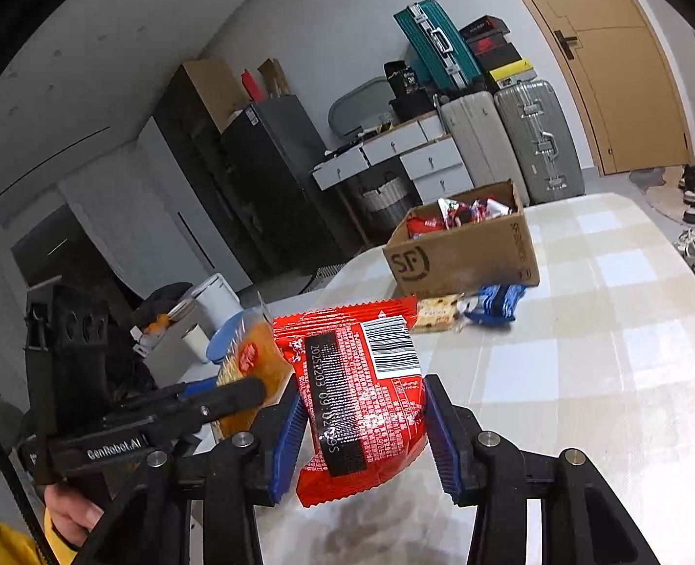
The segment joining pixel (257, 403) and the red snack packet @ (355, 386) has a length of 3.6in.
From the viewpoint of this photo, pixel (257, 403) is 6.5in away.
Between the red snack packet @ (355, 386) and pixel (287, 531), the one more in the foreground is the red snack packet @ (355, 386).
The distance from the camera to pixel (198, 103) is 83.9in.
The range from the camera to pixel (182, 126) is 93.8in.
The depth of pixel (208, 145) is 93.4in.
